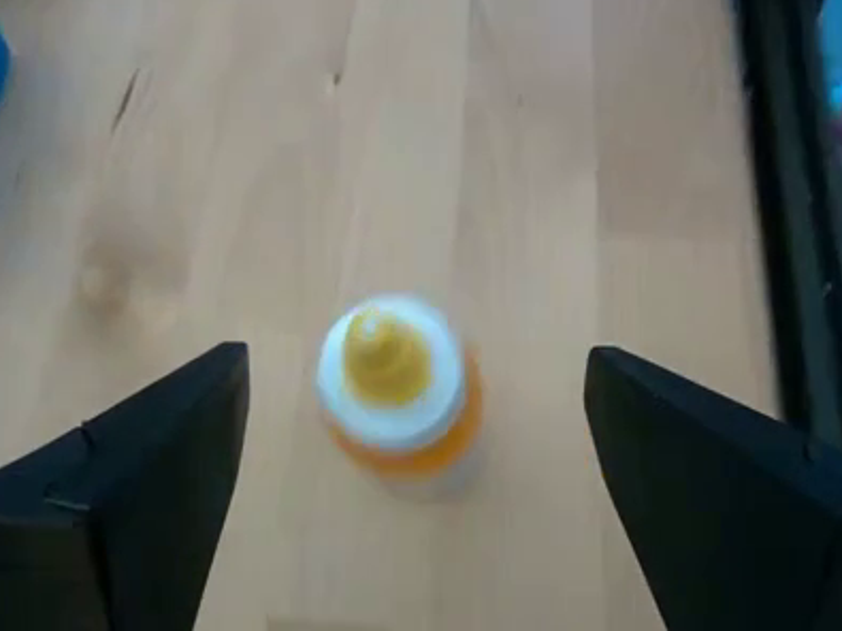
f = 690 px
The scene depth at the yellow lid is 12 centimeters.
